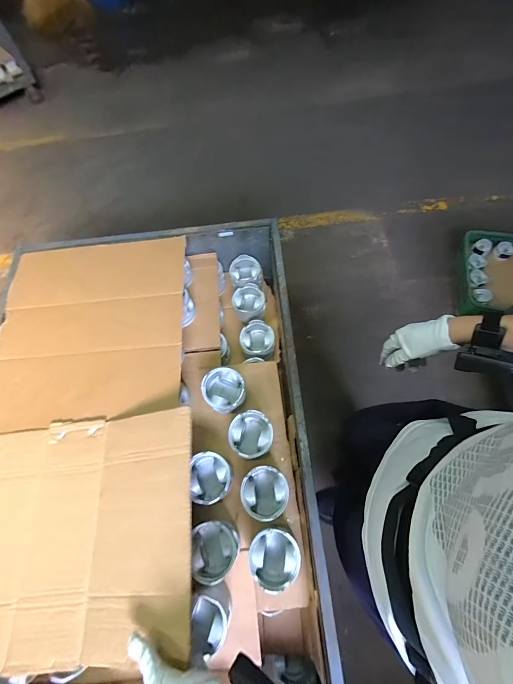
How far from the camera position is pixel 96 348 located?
71.8 cm

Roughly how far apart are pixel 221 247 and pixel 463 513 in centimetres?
80.6

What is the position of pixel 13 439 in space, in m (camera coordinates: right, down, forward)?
(-0.500, 0.200, 0.639)

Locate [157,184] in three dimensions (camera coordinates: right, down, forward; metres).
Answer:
(-0.693, -1.109, 2.163)

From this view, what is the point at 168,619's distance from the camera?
0.46 metres

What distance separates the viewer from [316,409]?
4.226 ft

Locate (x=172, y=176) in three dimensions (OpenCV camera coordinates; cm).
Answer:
(-59.8, -117.5, 219.0)

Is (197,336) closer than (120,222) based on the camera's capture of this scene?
Yes

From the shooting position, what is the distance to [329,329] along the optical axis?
1437mm

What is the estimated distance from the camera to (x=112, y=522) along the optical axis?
1.817 ft

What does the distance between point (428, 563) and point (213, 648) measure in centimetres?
43.7

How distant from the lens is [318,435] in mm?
1214

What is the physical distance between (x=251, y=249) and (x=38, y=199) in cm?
188.7

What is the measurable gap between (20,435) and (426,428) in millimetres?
756

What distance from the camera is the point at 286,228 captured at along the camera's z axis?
5.426ft

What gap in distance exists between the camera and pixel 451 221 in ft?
5.15

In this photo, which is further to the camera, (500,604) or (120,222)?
(120,222)

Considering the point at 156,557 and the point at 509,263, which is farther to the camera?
the point at 509,263

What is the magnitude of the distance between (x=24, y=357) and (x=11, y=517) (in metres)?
0.33

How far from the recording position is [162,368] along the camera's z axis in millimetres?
694

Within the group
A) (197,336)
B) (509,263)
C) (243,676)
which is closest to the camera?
(243,676)

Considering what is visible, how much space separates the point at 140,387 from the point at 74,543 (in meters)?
0.30

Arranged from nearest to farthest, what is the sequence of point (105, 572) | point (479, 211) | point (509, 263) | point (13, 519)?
point (105, 572), point (13, 519), point (509, 263), point (479, 211)
